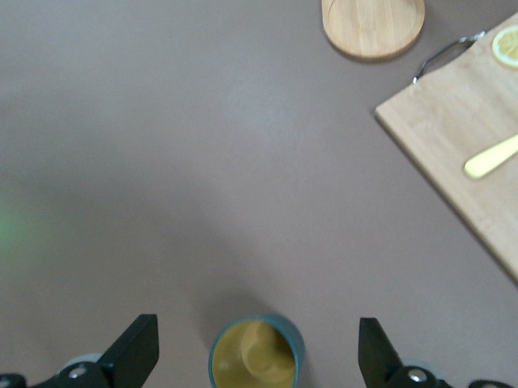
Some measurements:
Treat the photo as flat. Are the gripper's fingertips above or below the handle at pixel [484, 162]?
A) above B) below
B

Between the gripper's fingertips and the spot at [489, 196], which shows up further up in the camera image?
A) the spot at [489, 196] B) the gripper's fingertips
A

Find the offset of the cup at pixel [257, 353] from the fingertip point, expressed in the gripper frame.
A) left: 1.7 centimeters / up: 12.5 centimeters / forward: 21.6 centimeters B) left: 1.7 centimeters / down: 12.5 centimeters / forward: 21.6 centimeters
B

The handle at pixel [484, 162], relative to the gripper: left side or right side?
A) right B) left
A

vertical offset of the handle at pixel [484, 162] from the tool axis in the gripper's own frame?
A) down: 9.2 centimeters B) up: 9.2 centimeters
B

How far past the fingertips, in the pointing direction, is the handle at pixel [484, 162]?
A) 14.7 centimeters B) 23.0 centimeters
B

